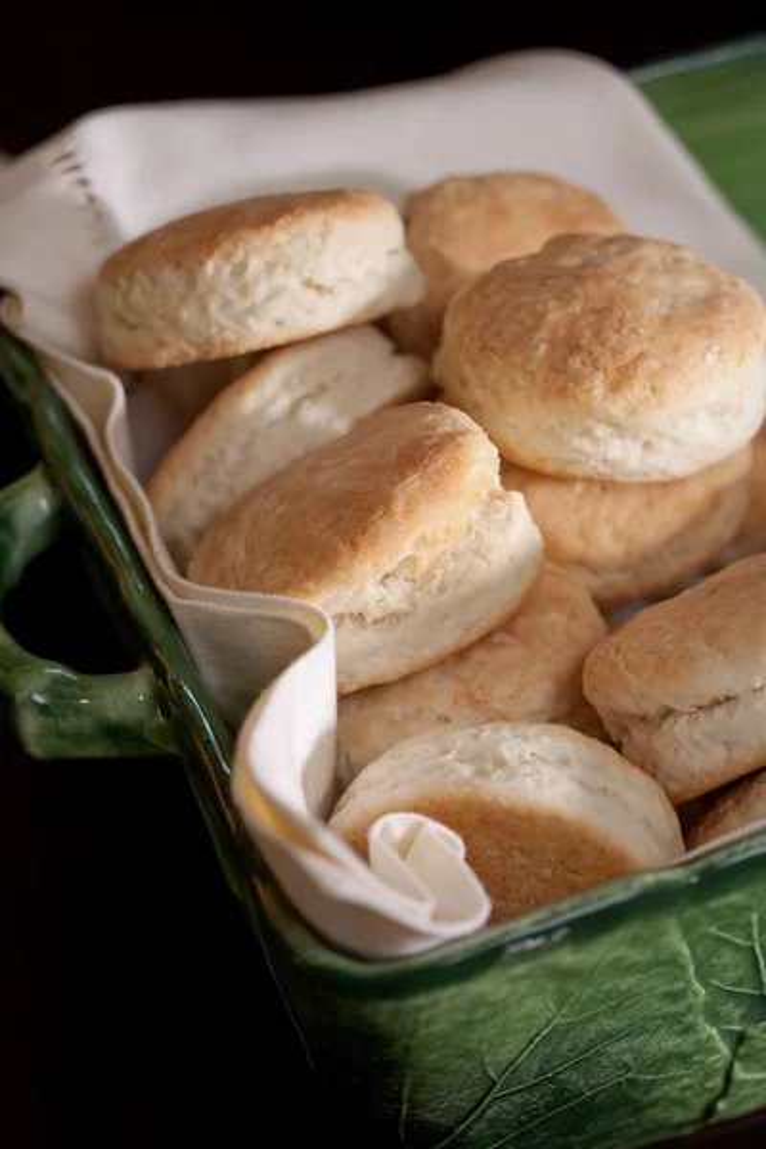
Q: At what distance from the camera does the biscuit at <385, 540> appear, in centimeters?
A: Roughly 42.3 cm.
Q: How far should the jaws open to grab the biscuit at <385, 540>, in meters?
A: The biscuit at <385, 540>: about 0.067 m.
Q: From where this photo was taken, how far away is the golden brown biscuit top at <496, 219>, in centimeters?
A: Approximately 52.8 cm.
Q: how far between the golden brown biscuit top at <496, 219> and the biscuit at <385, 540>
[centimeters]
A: Around 13.3 cm.
